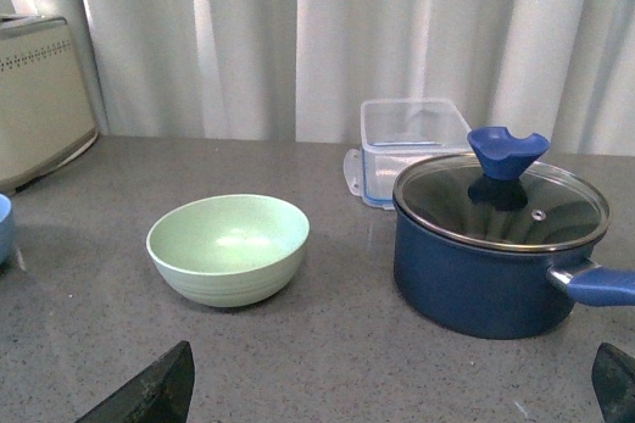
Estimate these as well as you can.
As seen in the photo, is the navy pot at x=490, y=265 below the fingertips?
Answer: No.
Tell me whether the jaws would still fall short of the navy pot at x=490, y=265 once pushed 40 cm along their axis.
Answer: No.
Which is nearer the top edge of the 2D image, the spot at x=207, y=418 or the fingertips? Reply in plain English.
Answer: The fingertips are closer to the top edge than the spot at x=207, y=418.
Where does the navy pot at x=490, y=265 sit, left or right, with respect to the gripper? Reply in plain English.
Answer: The lateral correction needed for the navy pot at x=490, y=265 is to the right.
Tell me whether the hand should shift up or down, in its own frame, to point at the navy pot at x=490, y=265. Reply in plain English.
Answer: In the tool frame, the vertical direction toward the navy pot at x=490, y=265 is down.
